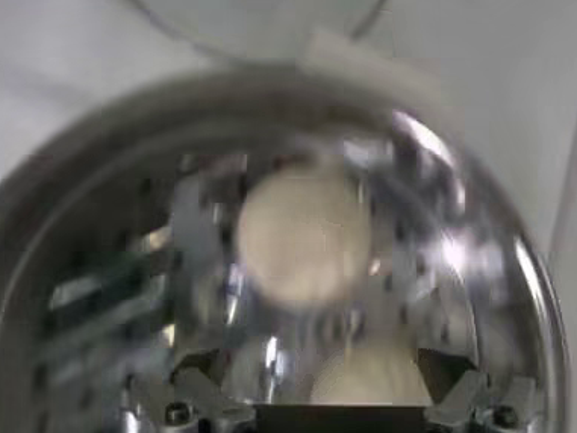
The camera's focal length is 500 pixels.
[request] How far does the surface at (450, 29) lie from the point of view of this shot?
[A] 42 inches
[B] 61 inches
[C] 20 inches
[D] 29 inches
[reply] C
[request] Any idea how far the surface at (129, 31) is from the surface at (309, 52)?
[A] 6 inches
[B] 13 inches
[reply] A
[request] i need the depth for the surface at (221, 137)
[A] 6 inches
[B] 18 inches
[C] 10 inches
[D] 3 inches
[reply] C
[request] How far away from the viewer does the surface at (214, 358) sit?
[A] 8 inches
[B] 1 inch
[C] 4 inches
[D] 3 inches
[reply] A
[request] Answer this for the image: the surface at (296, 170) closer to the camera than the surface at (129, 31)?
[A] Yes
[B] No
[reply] A
